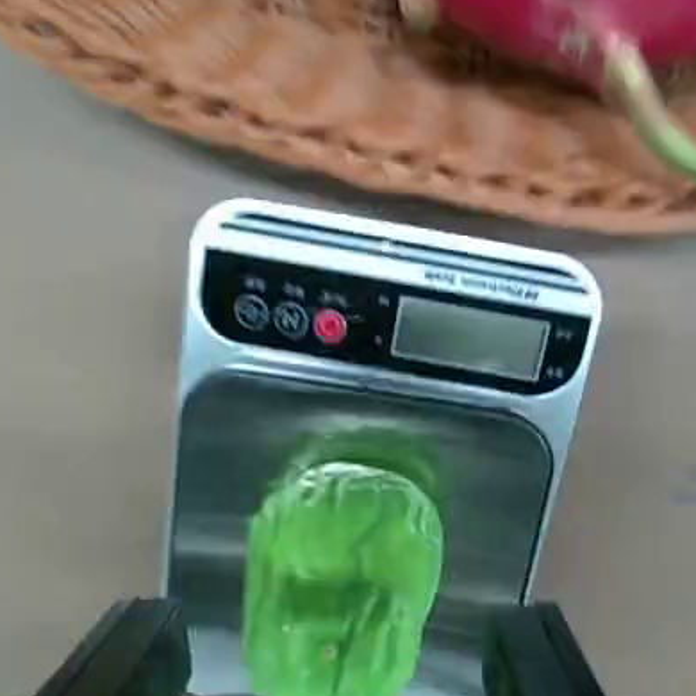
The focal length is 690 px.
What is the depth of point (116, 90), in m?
0.190
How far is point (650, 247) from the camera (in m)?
0.256
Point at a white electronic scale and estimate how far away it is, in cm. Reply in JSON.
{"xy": [393, 323], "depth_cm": 24.9}
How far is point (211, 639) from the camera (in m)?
0.281
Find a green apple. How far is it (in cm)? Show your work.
Location: (341, 589)
Endpoints: (245, 589), (432, 600)
Apparent size = sqrt((432 - 245)^2 + (600 - 589)^2) = 187 px
Actual size: about 5.7 cm
Depth = focal length * actual size / apparent size = 690 * 5.7 / 187 = 21.0 cm
